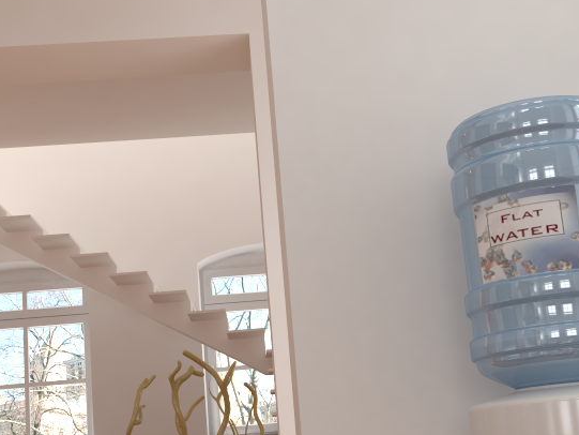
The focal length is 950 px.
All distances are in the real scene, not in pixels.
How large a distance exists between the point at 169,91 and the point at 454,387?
4940 mm

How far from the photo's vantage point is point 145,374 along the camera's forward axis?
8.48 metres

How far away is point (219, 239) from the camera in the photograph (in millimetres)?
8794

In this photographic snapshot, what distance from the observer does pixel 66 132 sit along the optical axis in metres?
7.43

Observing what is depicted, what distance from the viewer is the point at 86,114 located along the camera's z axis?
279 inches

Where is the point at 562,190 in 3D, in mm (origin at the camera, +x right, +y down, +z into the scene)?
(534, -53, 1845)

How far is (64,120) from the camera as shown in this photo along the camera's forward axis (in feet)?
23.6

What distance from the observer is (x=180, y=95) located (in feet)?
22.6

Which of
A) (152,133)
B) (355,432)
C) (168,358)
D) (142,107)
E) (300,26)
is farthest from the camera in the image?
(168,358)

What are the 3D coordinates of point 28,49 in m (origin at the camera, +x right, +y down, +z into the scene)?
(-1.36, -0.87, 5.02)

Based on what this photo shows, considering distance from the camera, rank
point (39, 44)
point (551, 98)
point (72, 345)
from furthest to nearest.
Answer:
point (72, 345) → point (39, 44) → point (551, 98)

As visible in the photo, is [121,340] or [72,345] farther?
[72,345]

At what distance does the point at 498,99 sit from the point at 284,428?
2.60m

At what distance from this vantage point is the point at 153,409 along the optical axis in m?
8.40

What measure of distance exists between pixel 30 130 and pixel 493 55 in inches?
218

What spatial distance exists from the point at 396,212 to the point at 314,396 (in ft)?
1.58

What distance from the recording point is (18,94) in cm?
663

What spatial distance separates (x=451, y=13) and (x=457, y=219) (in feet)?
1.75

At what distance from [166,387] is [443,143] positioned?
21.4 feet

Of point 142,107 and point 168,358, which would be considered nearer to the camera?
point 142,107

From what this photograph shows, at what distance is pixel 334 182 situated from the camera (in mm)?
2287

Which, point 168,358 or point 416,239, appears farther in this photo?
point 168,358

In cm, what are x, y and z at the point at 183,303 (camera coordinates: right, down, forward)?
(-89, 72, 797)
